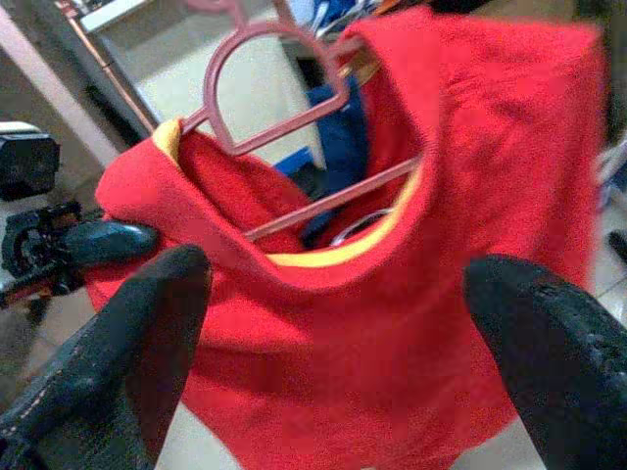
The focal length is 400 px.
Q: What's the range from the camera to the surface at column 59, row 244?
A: 0.257 meters
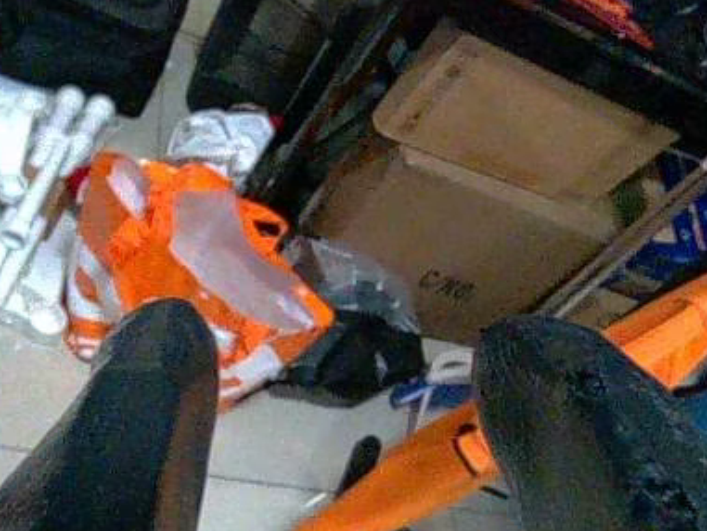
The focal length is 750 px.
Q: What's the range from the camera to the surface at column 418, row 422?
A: 1.250 meters
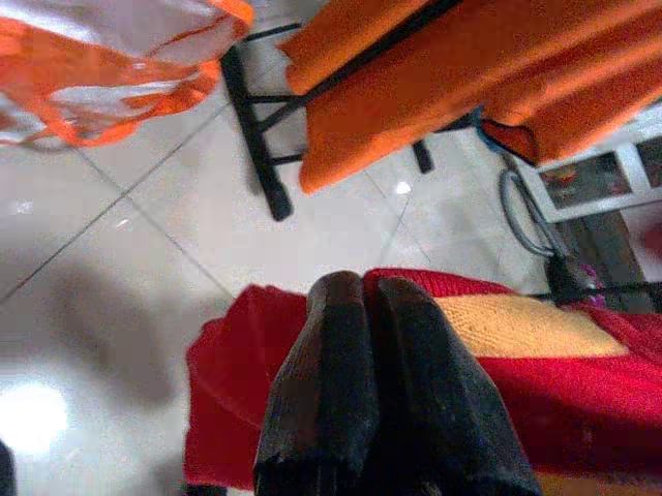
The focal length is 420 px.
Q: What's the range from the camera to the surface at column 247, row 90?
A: 0.825 meters
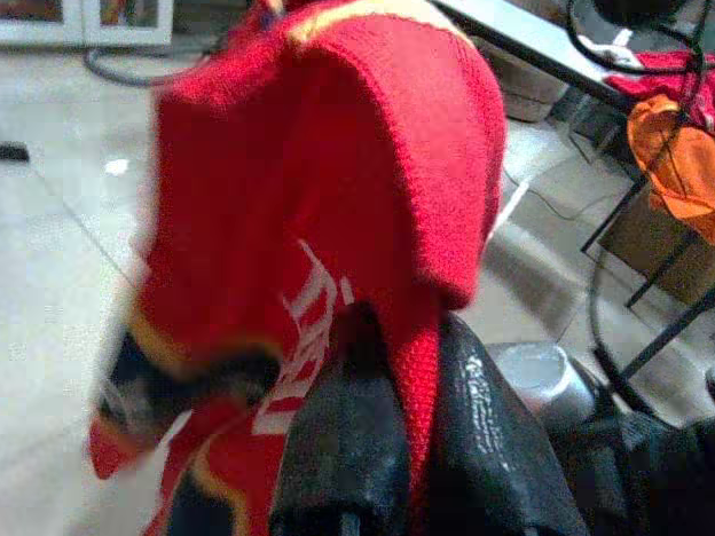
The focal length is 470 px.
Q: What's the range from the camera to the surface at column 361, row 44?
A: 0.080 meters
